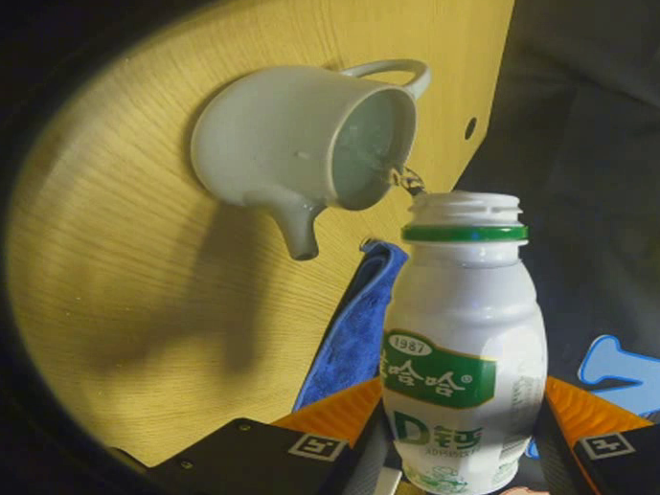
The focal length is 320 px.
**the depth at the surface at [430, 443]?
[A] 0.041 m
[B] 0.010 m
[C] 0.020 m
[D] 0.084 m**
[D]

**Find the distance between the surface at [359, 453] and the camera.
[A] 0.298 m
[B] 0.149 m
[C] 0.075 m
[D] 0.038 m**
[C]

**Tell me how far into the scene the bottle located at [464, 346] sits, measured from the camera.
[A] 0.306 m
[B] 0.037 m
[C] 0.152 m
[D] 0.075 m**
[D]

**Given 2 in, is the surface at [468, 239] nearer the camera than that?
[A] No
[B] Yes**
[A]

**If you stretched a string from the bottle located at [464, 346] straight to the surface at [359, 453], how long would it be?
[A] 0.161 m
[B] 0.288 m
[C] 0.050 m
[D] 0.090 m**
[C]

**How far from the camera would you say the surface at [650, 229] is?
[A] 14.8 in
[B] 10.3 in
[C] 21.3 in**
[A]

